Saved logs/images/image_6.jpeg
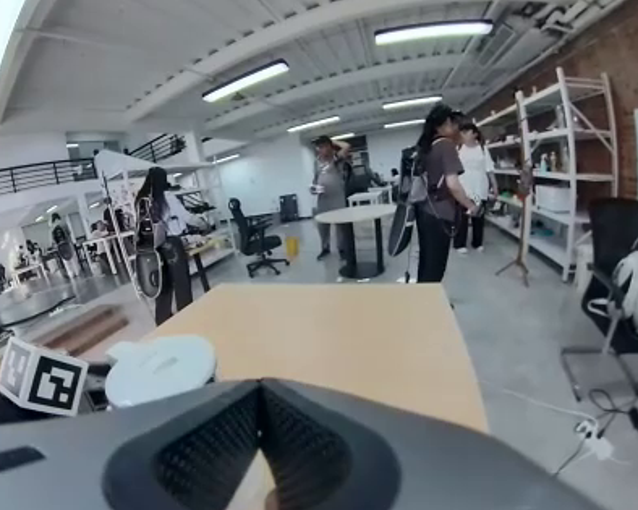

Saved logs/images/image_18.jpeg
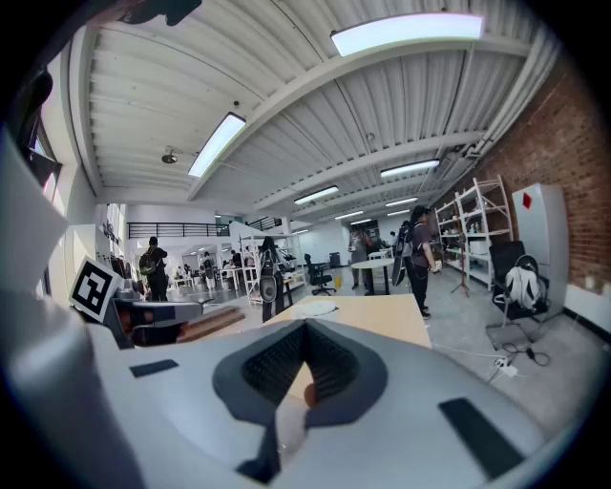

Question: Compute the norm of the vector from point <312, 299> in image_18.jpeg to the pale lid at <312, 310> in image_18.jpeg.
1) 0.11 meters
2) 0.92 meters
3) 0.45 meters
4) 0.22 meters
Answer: 2

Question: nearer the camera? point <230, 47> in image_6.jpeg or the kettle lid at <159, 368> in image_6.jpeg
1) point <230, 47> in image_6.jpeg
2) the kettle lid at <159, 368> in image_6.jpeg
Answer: 2

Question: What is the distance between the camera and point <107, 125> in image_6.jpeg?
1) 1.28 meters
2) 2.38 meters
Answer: 2

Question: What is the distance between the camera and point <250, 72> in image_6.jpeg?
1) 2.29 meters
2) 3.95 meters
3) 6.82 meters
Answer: 1

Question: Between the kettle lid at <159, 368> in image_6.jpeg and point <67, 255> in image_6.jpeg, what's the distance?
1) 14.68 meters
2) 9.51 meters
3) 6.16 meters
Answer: 3

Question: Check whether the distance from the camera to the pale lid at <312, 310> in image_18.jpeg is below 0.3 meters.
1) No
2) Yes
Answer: 1

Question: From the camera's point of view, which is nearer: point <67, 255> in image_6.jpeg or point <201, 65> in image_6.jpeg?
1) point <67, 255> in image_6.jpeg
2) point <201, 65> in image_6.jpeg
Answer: 2

